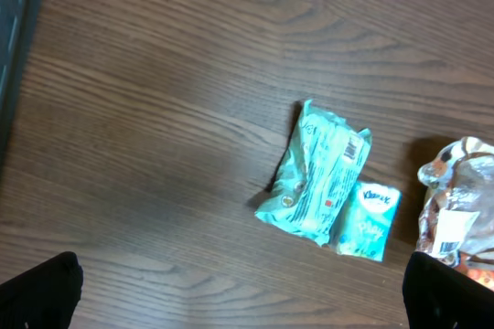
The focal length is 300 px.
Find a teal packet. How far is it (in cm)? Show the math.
Position in the image: (327, 152)
Edges: (290, 232), (341, 117)
Size in the image = sqrt((341 - 290)^2 + (232 - 117)^2) = 126 px
Actual size: about 12.0 cm
Depth = focal length * actual size / size in the image = 300 * 12.0 / 126 = 28.6 cm
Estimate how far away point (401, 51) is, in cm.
29.3
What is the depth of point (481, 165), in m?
0.292
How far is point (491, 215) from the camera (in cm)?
30.4
